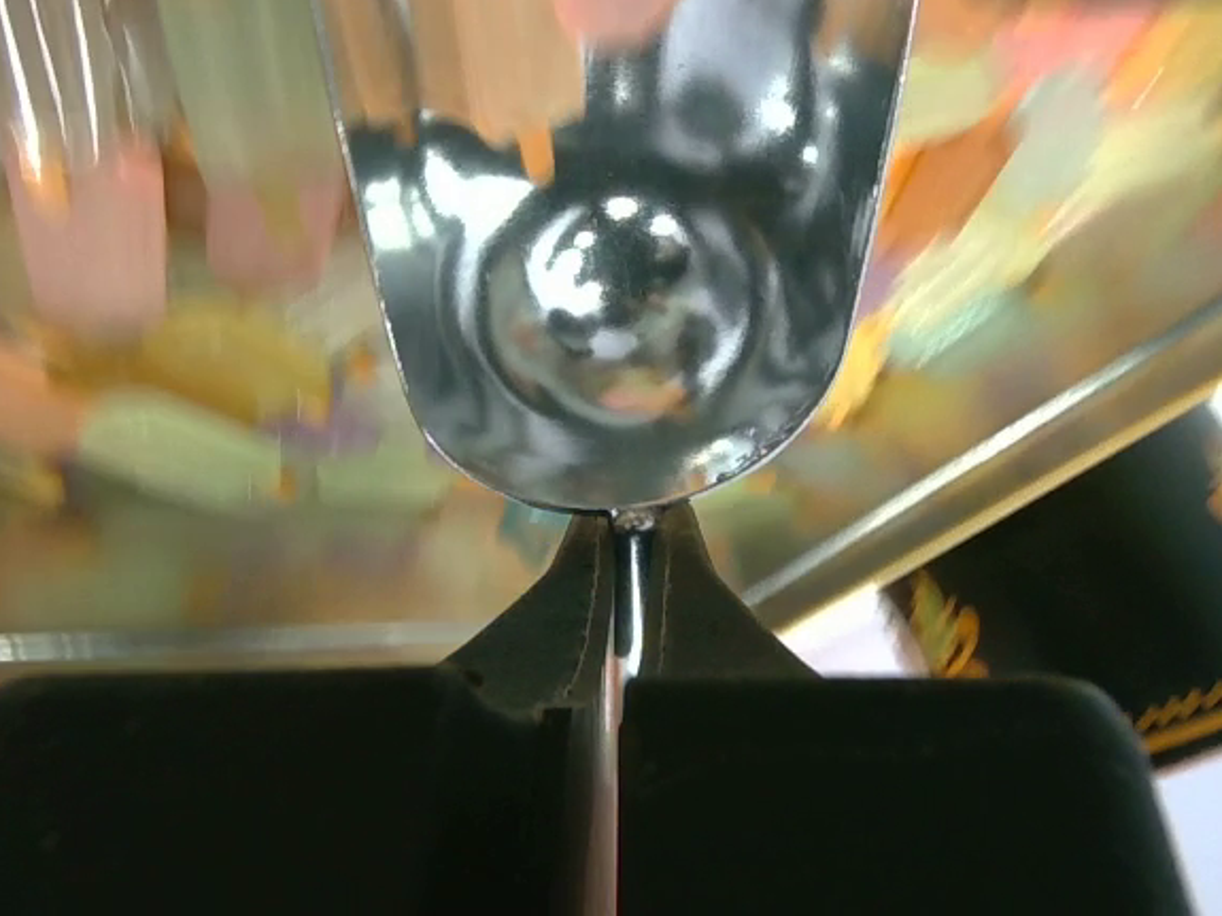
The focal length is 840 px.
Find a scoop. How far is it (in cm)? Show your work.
Location: (619, 330)
Edges: (375, 272), (880, 178)
Span in pixels = sqrt((880 - 375)^2 + (272 - 178)^2) = 514 px
Physical span: about 6.4 cm
Depth = focal length * physical span / span in pixels = 840 * 6.4 / 514 = 10.5 cm
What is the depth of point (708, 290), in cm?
11.3
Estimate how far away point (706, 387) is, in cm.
12.0
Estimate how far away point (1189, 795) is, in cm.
38.4
